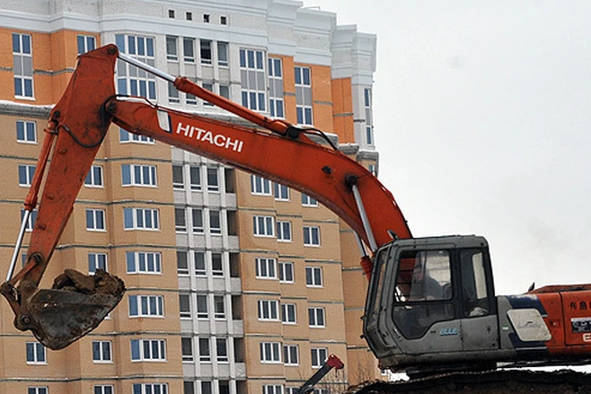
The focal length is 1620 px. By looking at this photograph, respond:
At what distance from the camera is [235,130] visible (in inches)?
1224

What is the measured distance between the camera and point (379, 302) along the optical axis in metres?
28.0

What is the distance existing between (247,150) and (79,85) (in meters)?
3.47

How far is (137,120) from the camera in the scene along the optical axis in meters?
31.2

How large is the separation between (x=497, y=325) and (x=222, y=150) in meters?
6.65

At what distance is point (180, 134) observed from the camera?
31173 mm

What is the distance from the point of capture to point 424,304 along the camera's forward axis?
27.9 m

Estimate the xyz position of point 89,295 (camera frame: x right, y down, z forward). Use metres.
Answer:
(-3.77, 1.81, 29.51)

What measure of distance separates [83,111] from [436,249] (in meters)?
7.75

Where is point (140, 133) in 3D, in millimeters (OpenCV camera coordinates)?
(-2995, -1232, 31185)

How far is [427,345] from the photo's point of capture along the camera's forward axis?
2765 cm

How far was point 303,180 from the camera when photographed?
3095 centimetres

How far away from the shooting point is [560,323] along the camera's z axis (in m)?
28.2

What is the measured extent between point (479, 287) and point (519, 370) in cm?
158

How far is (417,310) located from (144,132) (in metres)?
6.95

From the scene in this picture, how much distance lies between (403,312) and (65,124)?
7.78 metres

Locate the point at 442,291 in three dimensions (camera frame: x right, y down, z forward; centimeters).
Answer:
(252, 162, 2785)

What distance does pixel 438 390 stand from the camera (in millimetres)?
27654
